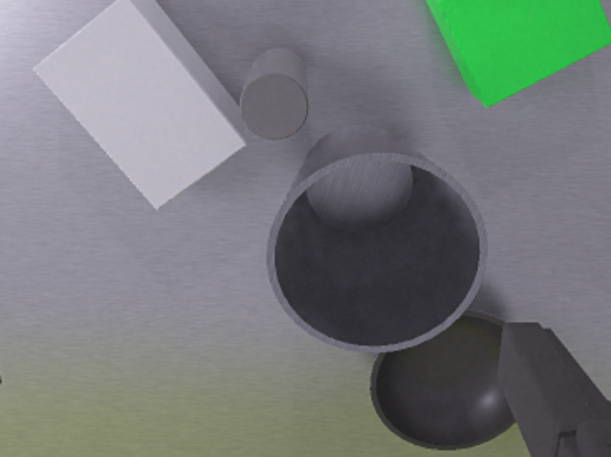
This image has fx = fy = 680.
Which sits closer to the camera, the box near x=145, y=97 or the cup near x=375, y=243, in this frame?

Of the box near x=145, y=97 and the cup near x=375, y=243, the one in front from the camera's view is the box.

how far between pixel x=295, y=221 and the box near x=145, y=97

From pixel x=295, y=221 to the box near x=145, y=97 it is 3.3 inches.

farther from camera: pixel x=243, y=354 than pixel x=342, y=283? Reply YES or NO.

YES.

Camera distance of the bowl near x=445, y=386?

From the lens, the bowl near x=445, y=386 is about 14.9 inches away.

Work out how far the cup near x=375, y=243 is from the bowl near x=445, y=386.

A straight line from the cup near x=375, y=243 to the bowl near x=445, y=386 would be 4.0 inches long.

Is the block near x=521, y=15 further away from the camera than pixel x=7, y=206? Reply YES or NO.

NO.

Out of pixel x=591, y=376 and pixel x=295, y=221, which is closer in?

Looking at pixel x=591, y=376 and pixel x=295, y=221, the camera sits closer to pixel x=295, y=221.

